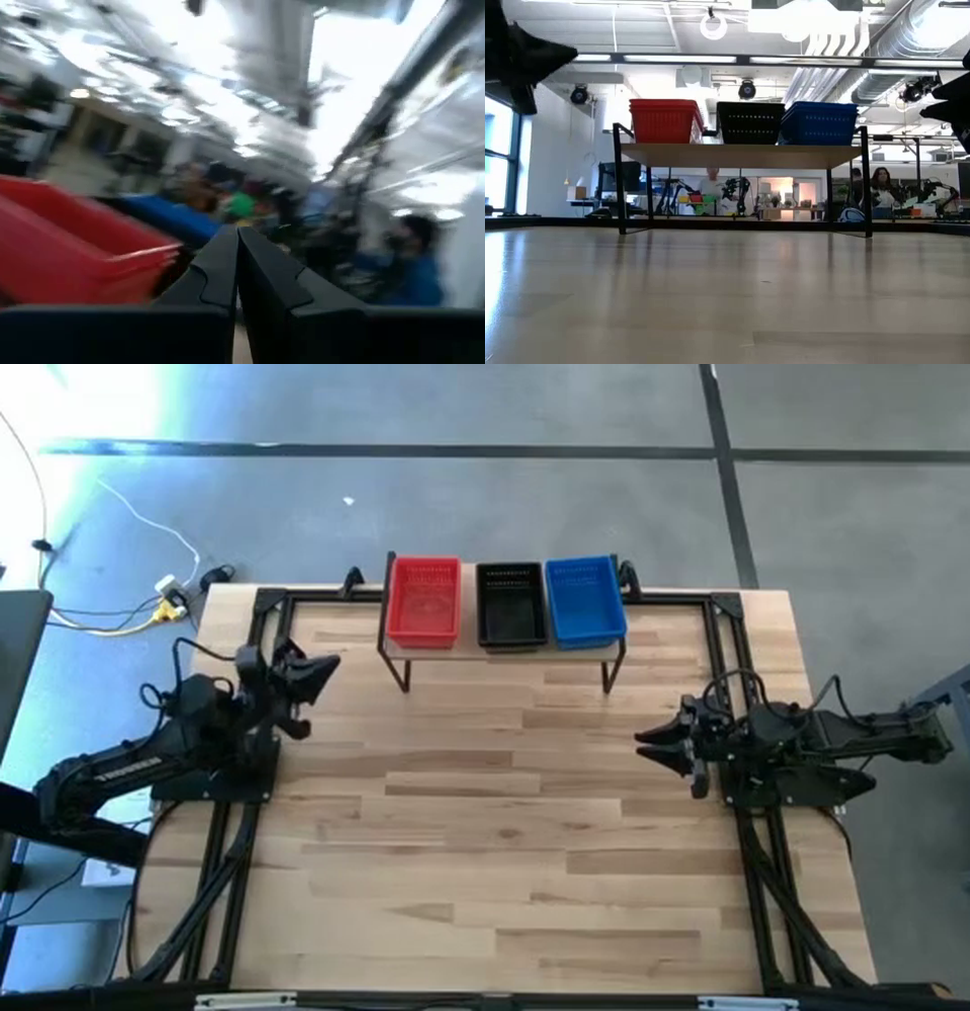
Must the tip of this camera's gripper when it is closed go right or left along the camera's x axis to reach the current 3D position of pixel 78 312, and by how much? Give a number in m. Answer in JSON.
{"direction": "left", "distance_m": 0.017}

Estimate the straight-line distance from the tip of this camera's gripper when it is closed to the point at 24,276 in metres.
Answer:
0.164

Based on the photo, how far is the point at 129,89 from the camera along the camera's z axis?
4.015m

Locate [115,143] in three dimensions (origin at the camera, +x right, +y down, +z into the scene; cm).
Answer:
(-156.8, -46.5, 388.7)

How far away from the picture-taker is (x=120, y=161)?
390.9cm

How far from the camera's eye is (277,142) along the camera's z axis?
419.5 cm

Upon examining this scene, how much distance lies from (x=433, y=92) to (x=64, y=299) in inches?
132.90

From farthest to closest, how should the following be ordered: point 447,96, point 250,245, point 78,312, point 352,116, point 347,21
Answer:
point 352,116, point 447,96, point 347,21, point 250,245, point 78,312

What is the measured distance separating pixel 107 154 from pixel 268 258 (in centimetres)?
415.6

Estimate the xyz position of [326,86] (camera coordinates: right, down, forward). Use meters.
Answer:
(0.842, -0.963, 3.393)

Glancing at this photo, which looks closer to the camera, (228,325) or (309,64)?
(228,325)

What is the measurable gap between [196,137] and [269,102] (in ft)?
3.258

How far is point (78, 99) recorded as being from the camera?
11.791 feet

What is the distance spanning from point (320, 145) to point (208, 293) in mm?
4335

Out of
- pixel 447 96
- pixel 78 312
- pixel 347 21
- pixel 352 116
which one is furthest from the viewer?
pixel 352 116

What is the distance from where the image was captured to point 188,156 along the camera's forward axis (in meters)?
4.118

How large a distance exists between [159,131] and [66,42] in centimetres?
145.5

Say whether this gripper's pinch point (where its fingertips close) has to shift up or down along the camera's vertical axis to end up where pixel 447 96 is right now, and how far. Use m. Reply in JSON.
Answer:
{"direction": "up", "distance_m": 0.739}

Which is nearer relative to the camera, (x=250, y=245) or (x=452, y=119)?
(x=250, y=245)

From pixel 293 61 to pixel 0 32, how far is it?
9.258ft

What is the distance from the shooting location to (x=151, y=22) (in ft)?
11.181

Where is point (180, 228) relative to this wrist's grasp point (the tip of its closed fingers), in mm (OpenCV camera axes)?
(-90, 46, 355)

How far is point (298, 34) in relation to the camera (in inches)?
114.28

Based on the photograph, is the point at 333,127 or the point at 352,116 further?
the point at 333,127

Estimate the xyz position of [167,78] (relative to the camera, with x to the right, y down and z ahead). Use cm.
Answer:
(-92.2, -128.2, 398.7)

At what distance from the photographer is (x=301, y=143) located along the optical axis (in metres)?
4.219

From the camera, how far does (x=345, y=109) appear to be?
367.6 centimetres
